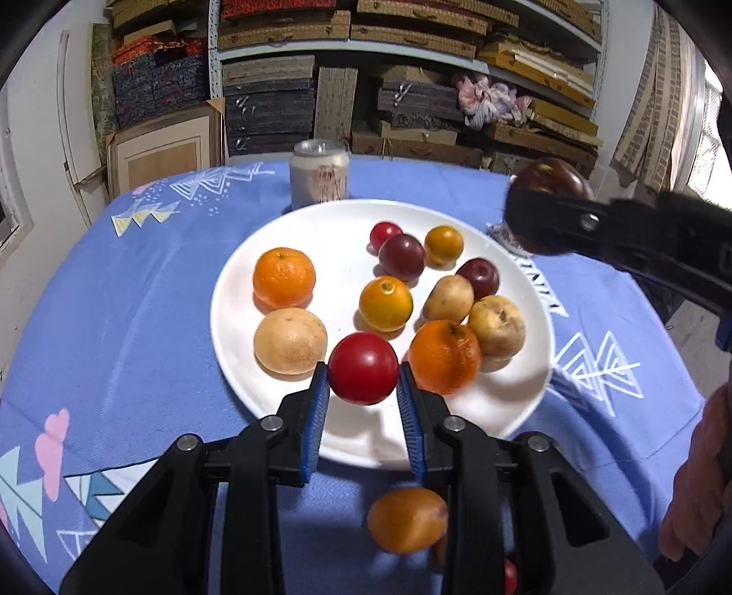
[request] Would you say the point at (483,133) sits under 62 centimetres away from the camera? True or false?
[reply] False.
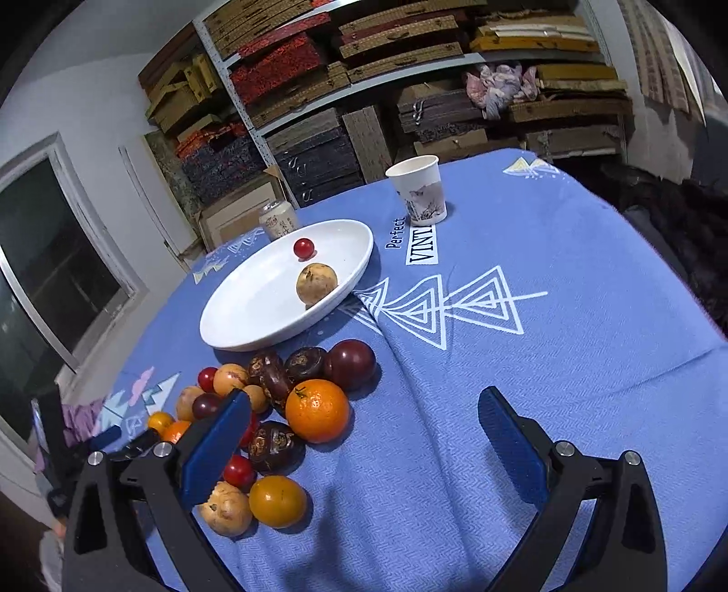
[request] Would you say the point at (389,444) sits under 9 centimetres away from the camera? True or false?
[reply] False.
